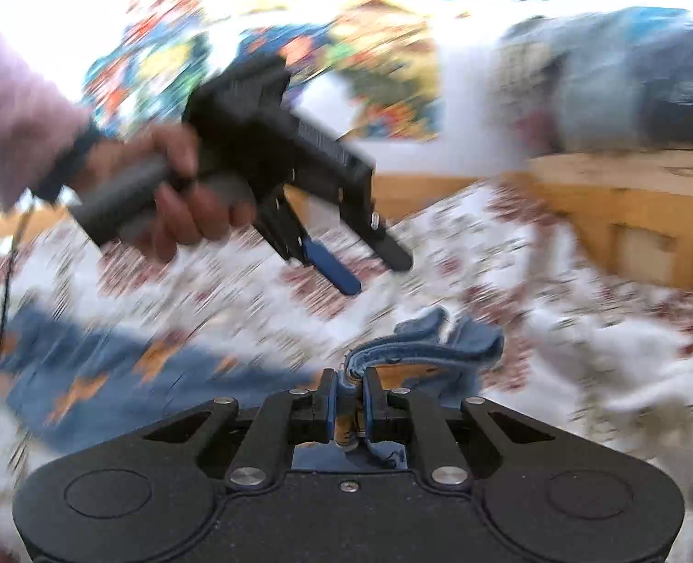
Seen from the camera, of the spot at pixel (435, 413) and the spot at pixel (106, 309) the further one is the spot at pixel (106, 309).
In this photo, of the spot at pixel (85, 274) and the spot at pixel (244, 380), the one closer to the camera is the spot at pixel (244, 380).
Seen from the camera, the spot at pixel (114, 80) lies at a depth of 732 mm.
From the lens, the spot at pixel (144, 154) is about 159 mm away.
